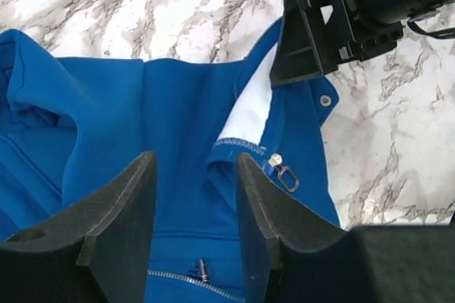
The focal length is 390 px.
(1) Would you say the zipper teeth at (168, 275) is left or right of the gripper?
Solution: Left.
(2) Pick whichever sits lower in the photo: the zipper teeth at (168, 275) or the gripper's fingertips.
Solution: The zipper teeth at (168, 275).
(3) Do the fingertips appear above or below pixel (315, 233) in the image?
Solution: Above.
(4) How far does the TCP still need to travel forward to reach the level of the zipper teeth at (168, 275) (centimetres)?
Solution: 2.1cm.
